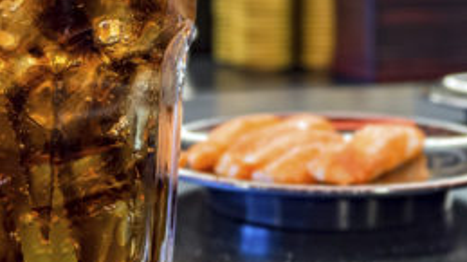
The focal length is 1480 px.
Estimate how far from the lens the tall drinking glass at [44, 93] is. (in inches)
Answer: 17.5 inches
Estimate how far from the lens the food on plate at [305, 150] is. (in inches)
Answer: 22.4 inches
Estimate how far from the lens the sushi plate at [363, 199] is. (in inches)
Answer: 21.3 inches
Estimate how far from the lens the wooden box is. (in inches)
Answer: 61.1 inches
